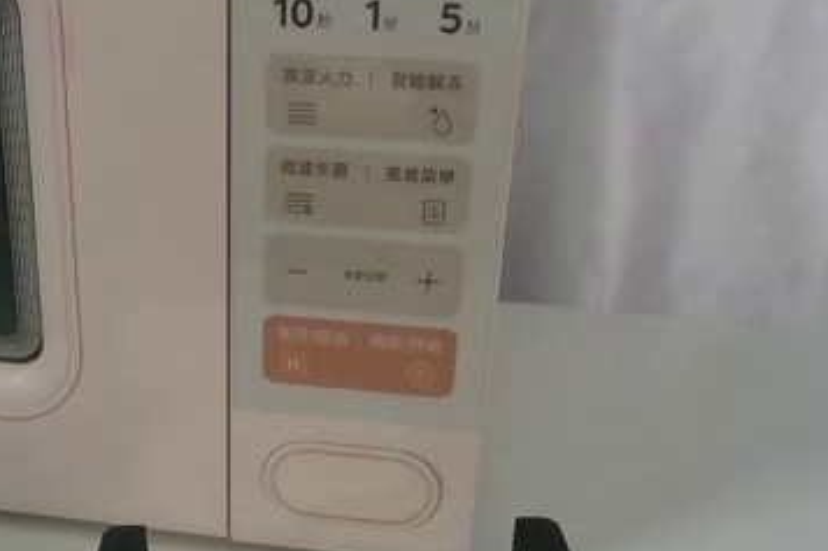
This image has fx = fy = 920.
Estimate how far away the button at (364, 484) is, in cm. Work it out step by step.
Real span ≈ 5.7 cm
Endpoints: (263, 474), (441, 492)
Span in pixels = √((441 − 263)² + (492 − 474)²) = 179 px
Distance from the camera = focal length × real span ÷ span in pixels = 920 × 5.7 ÷ 179 = 29.3 cm
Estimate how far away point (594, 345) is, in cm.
49.2
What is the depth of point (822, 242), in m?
0.588
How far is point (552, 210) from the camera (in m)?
0.612
